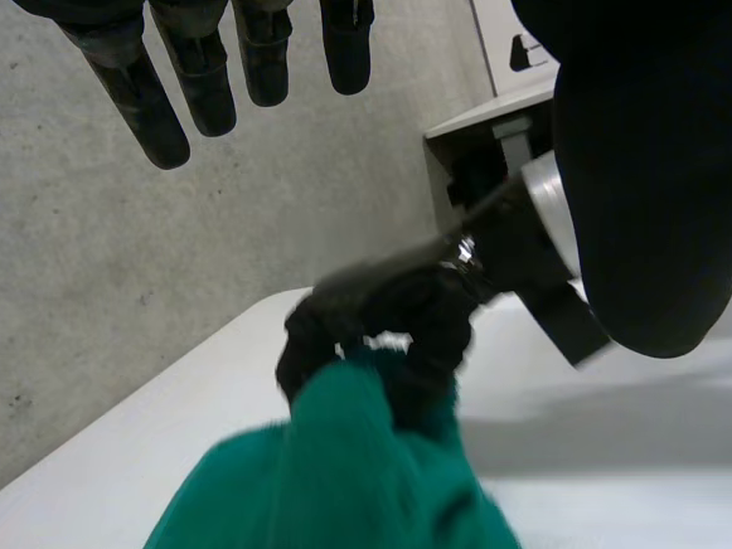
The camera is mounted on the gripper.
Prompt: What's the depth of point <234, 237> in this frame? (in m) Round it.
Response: 0.90 metres from the camera.

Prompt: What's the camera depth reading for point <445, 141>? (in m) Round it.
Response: Looks like 1.85 metres.

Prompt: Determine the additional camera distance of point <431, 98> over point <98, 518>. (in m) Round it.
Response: About 1.40 metres.

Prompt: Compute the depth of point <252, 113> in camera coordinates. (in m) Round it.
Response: It's 0.98 metres away.

